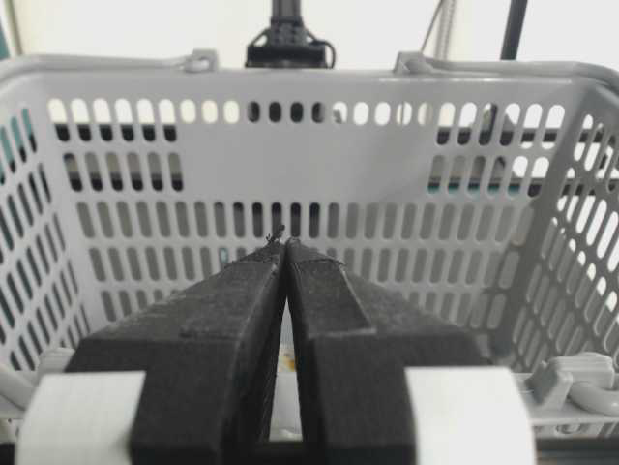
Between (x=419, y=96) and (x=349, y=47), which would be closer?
(x=419, y=96)

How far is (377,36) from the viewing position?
3.509ft

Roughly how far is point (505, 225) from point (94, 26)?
2.787 ft

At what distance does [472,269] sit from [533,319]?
0.221 ft

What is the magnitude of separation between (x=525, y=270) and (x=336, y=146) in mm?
202

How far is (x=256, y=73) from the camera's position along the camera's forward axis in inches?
16.22

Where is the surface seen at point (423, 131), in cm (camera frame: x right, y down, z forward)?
(9.2, -7.1, 45.1)

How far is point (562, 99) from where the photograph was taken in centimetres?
43.1

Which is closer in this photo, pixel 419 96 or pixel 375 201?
pixel 419 96

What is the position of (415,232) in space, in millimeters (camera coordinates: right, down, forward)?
(97, 3, 510)

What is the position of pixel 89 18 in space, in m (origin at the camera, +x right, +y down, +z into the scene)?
(-0.365, -0.367, 1.073)

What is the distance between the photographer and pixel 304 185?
0.476 metres

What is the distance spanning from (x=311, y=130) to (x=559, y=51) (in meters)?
0.841

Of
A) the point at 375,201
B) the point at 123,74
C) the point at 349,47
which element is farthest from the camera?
the point at 349,47

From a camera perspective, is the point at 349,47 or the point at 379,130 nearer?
the point at 379,130

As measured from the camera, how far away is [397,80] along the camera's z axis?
1.350ft

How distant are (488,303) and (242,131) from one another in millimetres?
277

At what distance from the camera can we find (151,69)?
408 mm

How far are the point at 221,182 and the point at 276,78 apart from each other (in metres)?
0.098

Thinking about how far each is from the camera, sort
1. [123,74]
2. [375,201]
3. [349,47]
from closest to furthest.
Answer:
[123,74] < [375,201] < [349,47]

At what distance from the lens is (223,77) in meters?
0.412

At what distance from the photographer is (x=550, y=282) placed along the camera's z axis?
1.600 feet

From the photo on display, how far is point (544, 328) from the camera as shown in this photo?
489 mm
